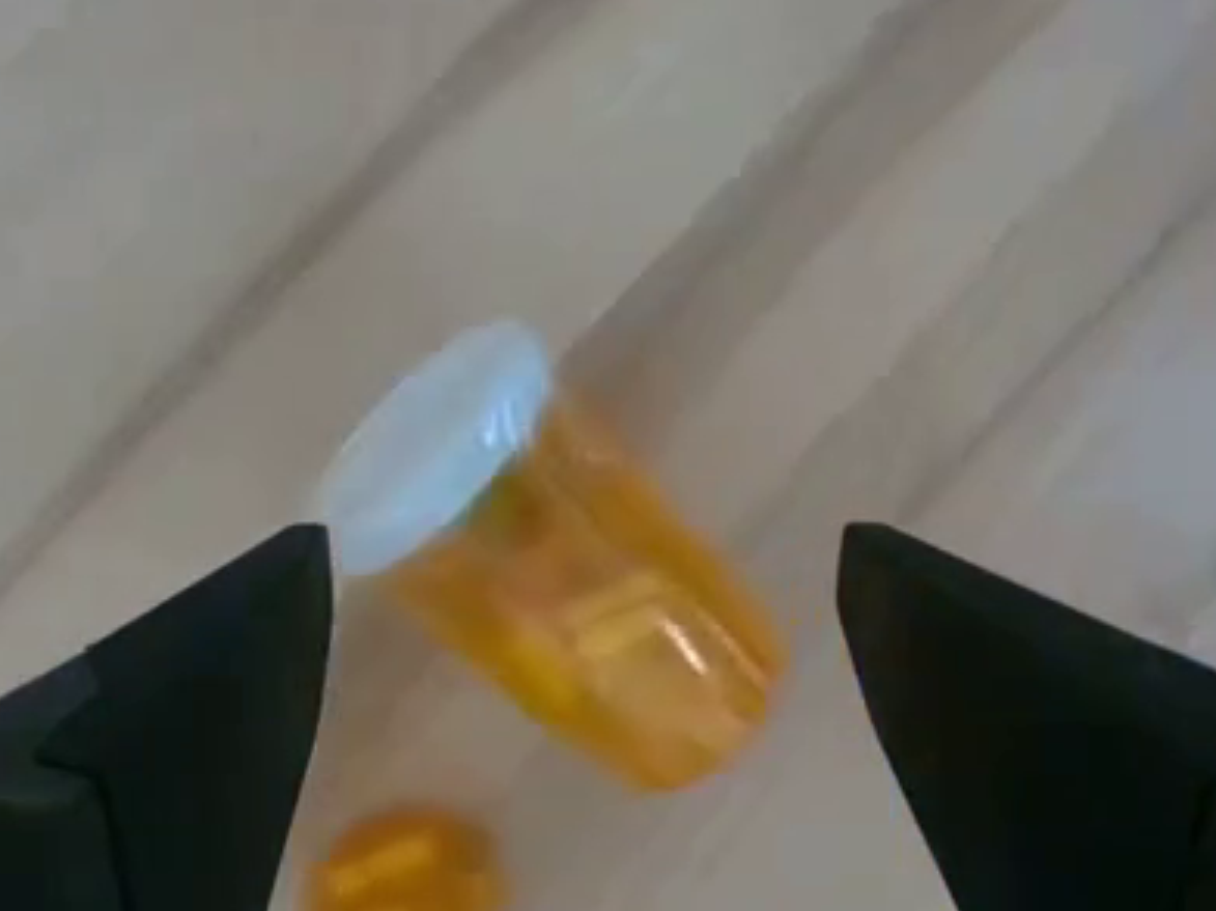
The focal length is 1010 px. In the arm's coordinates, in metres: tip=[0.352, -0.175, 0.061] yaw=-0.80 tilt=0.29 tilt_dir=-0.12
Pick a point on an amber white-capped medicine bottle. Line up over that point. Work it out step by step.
Amber white-capped medicine bottle: at (496, 511)
Going straight down, the gripper lands at: (530, 507)
Error right in the image ≈ -0.005 m
Error up in the image ≈ -0.001 m
Image right, in the arm's axes = (cos(yaw), sin(yaw)) = (cos(-0.80), sin(-0.80)) = (0.697, -0.717)
Image up, in the arm's axes = (-sin(yaw), cos(yaw)) = (0.717, 0.697)
Move = error right * image right + error up * image up = -0.005 * (0.697, -0.717) + (-0.001) * (0.717, 0.697) = (-0.004, 0.003) m
New position = tip + move = (0.352, -0.175) + (-0.004, 0.003) = (0.348, -0.172) m
Distance to move = sqrt((-0.004)^2 + 0.003^2) = 0.005 m
Lined up to begin with (within 0.02 m)? 0.005 < 0.02, so yes
